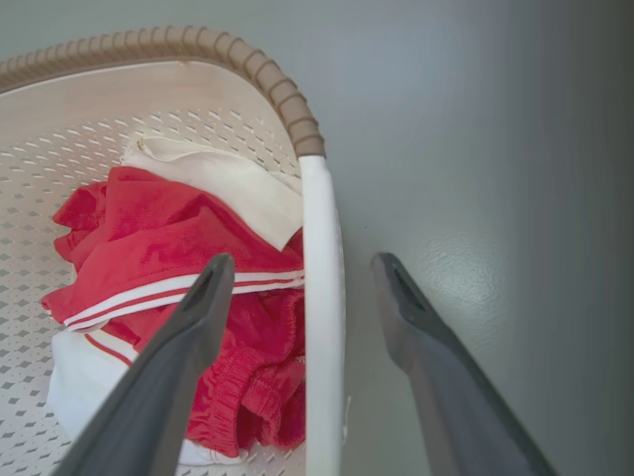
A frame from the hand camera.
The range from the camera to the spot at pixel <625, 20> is 19.3 cm.
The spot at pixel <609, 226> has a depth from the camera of 20.3 cm.
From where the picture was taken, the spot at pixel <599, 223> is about 20.8 cm away.
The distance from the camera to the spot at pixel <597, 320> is 20.3 cm.
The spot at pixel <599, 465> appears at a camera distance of 18.9 cm.
